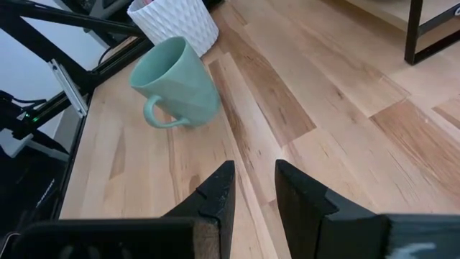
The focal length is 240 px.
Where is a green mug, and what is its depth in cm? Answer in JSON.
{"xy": [169, 78], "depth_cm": 26.4}
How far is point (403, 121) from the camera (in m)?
0.208
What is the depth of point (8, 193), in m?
1.032
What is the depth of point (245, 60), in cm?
37.1
